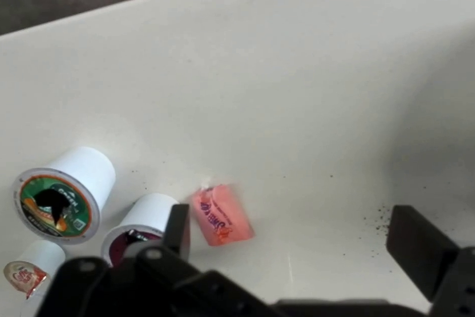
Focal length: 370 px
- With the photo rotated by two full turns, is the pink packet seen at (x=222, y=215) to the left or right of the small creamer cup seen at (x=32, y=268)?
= right
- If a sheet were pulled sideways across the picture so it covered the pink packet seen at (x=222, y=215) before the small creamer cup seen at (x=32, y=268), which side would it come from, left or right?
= right
